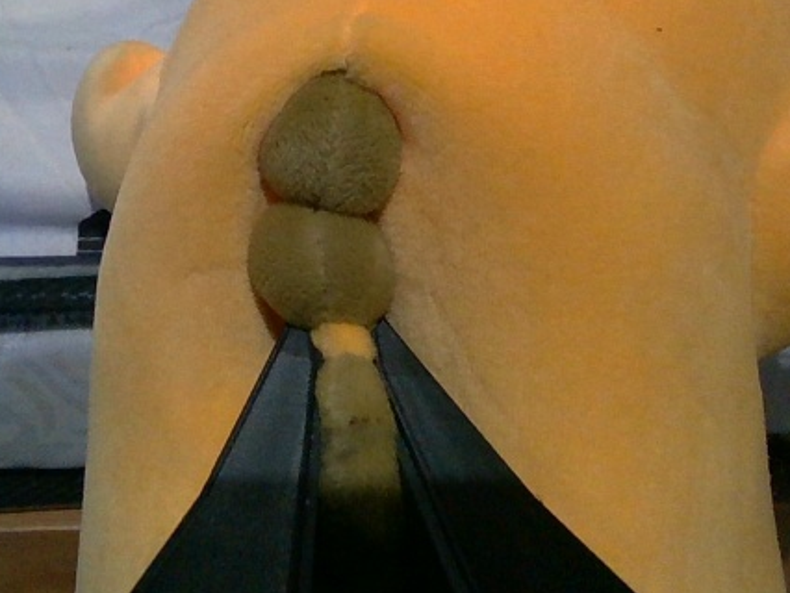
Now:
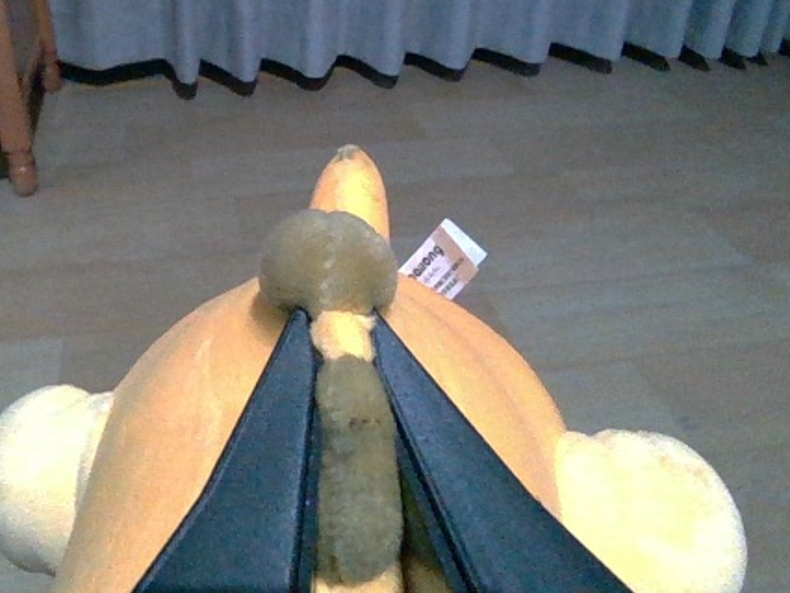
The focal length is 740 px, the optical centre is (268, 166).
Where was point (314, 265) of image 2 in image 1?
moved
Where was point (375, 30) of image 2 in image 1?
hidden
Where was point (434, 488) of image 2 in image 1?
on the gripper
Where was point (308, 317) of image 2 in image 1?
on the gripper
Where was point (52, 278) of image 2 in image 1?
hidden
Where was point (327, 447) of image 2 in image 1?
on the gripper
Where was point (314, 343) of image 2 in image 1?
on the gripper
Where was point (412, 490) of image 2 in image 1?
on the gripper
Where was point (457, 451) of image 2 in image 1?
on the gripper
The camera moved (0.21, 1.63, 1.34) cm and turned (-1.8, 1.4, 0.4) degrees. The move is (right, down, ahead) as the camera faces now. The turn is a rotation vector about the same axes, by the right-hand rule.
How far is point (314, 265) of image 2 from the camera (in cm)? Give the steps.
Match in image 1: it moved, so can't triangulate
Depth ≈ 9.7 cm
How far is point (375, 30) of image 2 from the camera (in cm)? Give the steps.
Match in image 1: hidden, so can't triangulate
Depth ≈ 137.4 cm
